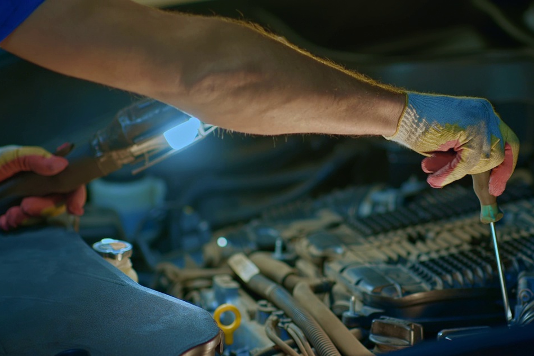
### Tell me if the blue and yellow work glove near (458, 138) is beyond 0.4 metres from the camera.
Yes.

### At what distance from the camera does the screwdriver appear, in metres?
About 1.083 metres from the camera.

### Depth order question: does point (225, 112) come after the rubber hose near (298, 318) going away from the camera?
No.

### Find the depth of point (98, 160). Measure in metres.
It's 1.144 metres away.

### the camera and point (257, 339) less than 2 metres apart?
Yes.

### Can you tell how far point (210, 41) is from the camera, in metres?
0.901 metres, roughly.

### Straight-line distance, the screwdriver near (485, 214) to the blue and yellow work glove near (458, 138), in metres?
About 0.125 metres apart.

